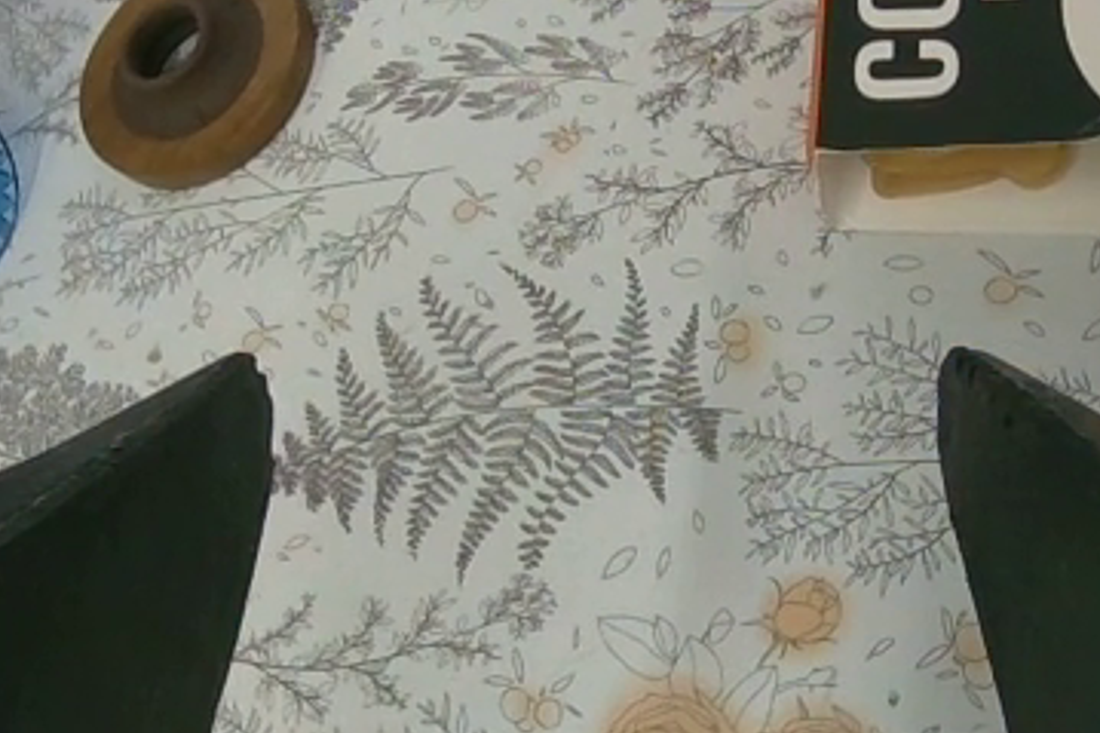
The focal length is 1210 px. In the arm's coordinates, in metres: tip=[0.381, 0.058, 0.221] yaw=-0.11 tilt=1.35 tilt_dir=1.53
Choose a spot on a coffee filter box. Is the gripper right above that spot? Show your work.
Coffee filter box: at (1095, 16)
Where the gripper would land: (852, 631)
Offset right in the picture ≈ 0.086 m
Offset up in the picture ≈ 0.137 m
Picture right, in the arm's axes = (cos(yaw), sin(yaw)) = (cos(-0.11), sin(-0.11)) = (0.994, -0.110)
Picture up, in the arm's axes = (-sin(yaw), cos(yaw)) = (0.110, 0.994)
Move = offset right × picture right + offset up × picture up = 0.086 × (0.994, -0.110) + 0.137 × (0.110, 0.994) = (0.101, 0.127) m
Target = tip + move = (0.381, 0.058) + (0.101, 0.127) = (0.482, 0.185) m
Distance to move = √(0.101² + 0.127²) = 0.162 m
Lined up (within 0.02 m)? 0.162 ≥ 0.02, so no
